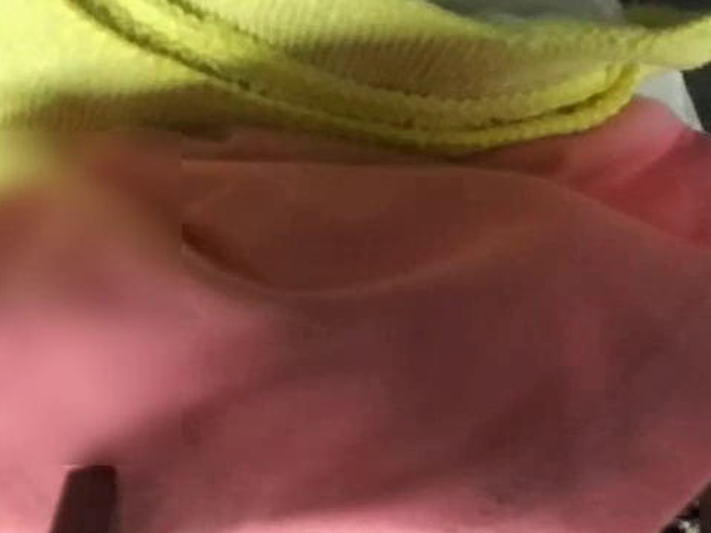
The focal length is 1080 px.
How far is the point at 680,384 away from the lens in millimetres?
153

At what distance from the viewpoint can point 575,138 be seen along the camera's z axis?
0.205m

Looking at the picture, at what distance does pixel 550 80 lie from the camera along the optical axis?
187 millimetres

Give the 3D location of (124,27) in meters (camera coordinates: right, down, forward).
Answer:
(-0.039, -0.040, 0.180)

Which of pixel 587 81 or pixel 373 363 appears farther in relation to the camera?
pixel 587 81

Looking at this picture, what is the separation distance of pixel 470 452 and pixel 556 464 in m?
0.011

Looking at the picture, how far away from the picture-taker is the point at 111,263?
155mm

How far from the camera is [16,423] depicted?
0.507 ft

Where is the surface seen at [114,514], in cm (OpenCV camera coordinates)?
(-3.1, 3.2, 13.7)

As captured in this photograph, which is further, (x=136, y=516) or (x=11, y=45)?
(x=11, y=45)

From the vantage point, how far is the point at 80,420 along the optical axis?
15.2 centimetres

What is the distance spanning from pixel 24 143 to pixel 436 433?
0.098 m

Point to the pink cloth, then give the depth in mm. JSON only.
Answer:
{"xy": [321, 369], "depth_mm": 149}

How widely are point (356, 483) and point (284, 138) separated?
0.066 meters

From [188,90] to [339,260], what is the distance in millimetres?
43

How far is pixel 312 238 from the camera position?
6.60 inches

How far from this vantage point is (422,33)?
171 mm
